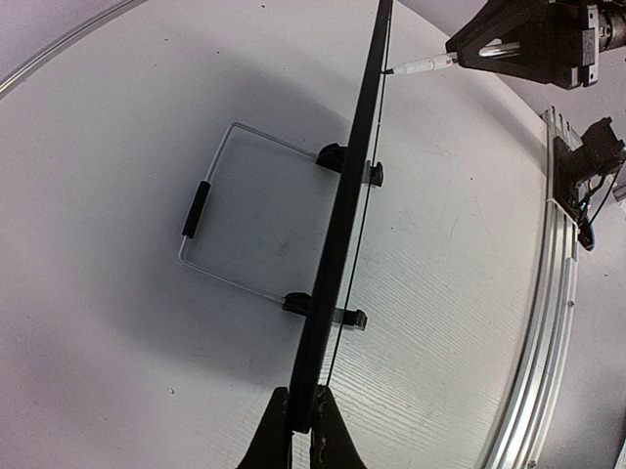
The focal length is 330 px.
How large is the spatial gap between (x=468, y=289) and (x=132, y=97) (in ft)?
1.44

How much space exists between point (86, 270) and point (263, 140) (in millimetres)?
217

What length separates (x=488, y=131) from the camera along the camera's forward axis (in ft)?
1.58

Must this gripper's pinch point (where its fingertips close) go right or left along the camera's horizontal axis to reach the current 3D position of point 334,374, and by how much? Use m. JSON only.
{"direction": "right", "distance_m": 0.026}

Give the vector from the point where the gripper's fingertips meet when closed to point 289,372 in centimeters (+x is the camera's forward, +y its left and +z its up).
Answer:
(16.9, 1.3, -7.0)

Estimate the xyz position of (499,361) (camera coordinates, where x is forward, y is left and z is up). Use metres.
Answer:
(0.329, -0.232, -0.158)

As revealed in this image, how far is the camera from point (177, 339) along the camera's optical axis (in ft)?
0.81

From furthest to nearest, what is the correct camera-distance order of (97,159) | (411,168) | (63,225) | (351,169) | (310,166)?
1. (411,168)
2. (310,166)
3. (97,159)
4. (63,225)
5. (351,169)

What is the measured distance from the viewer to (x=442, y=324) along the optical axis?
1.062 ft

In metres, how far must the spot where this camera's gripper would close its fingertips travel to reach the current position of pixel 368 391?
0.21

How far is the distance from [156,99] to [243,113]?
0.324ft

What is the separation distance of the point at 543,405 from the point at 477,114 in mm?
459

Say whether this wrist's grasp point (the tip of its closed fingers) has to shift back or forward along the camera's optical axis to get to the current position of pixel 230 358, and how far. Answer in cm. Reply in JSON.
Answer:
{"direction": "forward", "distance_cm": 16.0}

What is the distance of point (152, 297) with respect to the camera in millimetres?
253

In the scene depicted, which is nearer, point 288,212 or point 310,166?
point 288,212

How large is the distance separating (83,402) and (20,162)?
0.794 ft

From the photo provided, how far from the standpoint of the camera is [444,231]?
1.214 ft

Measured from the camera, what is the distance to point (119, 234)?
262 millimetres

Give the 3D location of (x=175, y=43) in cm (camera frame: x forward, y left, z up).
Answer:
(36.0, 16.5, 23.7)

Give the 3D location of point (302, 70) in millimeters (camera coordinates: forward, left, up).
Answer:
(399, 2, 204)

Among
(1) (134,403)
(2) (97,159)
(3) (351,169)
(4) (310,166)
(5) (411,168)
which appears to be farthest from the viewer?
(5) (411,168)

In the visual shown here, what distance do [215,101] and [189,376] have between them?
0.918 ft

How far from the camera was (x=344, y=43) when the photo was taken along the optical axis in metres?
0.45

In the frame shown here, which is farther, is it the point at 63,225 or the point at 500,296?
the point at 500,296

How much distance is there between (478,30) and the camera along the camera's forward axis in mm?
176

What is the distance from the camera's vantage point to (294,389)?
0.243ft
